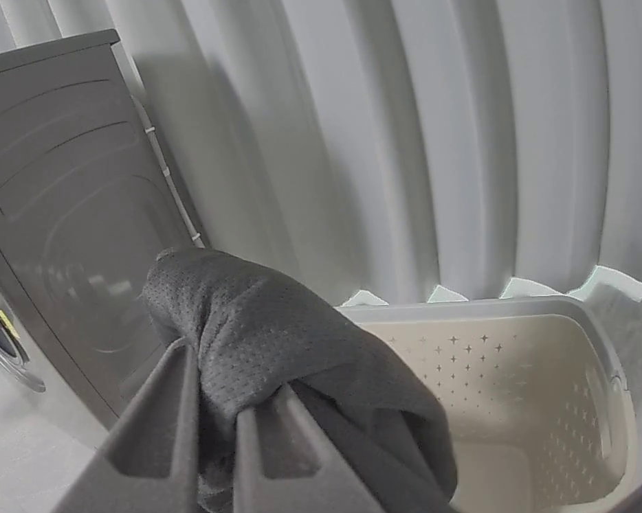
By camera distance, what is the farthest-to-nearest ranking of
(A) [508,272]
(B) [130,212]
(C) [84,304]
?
(A) [508,272] → (B) [130,212] → (C) [84,304]

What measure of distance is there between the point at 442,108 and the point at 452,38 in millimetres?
136

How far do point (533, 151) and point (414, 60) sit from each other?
295 mm

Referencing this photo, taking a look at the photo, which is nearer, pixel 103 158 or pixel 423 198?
pixel 103 158

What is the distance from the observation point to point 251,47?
0.60m

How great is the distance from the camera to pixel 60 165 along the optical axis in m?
0.42

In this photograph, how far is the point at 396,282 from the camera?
893mm

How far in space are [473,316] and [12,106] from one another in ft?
2.20

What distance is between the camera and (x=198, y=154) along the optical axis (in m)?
0.77

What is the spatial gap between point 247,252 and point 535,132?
0.70m

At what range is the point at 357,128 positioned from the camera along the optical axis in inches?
27.03

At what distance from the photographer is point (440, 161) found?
71.9 cm

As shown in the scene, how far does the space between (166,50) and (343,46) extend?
0.39 m

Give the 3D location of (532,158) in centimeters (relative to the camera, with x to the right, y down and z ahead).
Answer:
(42.7, -16.4, 67.9)

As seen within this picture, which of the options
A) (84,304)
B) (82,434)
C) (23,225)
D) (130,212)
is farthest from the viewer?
(82,434)

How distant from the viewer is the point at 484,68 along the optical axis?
22.37 inches

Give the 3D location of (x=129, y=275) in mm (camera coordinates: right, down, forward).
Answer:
(-317, 45, 559)

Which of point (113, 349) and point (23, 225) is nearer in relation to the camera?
point (23, 225)

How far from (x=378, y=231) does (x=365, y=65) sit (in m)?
0.37

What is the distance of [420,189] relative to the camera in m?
0.77

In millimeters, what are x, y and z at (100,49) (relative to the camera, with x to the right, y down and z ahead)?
(-369, -348, 460)

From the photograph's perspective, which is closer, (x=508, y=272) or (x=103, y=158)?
(x=103, y=158)

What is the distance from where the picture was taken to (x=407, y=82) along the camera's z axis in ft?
2.11
